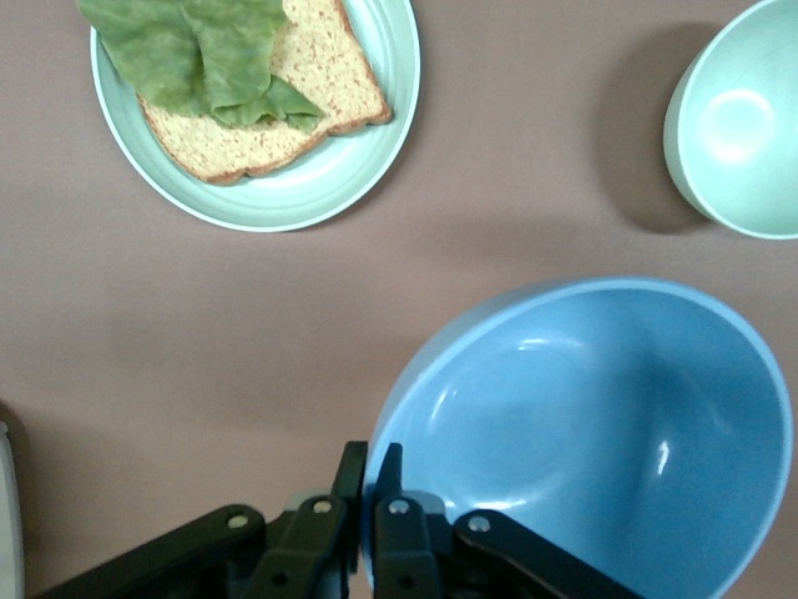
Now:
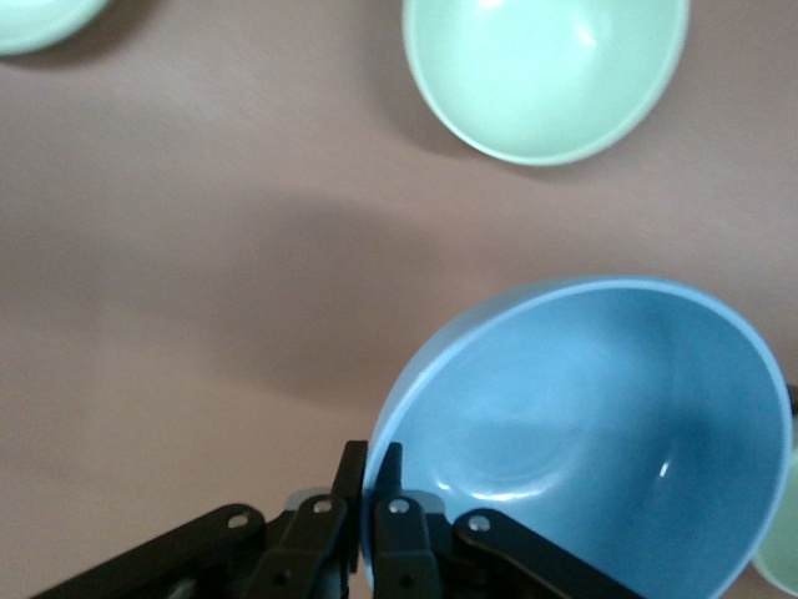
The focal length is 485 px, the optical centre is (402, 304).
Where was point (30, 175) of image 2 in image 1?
[306, 319]
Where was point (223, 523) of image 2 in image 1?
on the gripper
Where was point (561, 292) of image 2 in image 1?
moved
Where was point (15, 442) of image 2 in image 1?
hidden
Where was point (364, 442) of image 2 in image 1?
on the gripper
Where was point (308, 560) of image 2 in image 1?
on the gripper
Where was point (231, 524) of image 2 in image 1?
on the gripper
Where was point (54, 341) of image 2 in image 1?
[332, 460]
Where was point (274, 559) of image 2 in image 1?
on the gripper
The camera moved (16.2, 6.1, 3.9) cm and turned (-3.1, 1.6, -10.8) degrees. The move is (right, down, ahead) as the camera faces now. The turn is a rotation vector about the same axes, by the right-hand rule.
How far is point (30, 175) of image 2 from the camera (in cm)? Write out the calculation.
Match in image 1: (306, 319)
Lens distortion: small
Corrected for the turn = (306, 319) rotated by (3.1, -1.6, 10.8) degrees = (293, 273)
Disparity in x = 293 - 30 = 263 px
Pixels from centre = 293 - 402 = -109 px
Depth = (focal length * move right - pixels from centre * move ahead) / disparity = (485 * 16.2 - (-109) * 3.9) / 263 = (7857 - (-425.1)) / 263 = 8282.1 / 263 = 31.5 cm
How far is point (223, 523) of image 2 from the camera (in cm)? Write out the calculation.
Match in image 1: it moves with the camera, so can't triangulate
Depth ≈ 10.9 cm
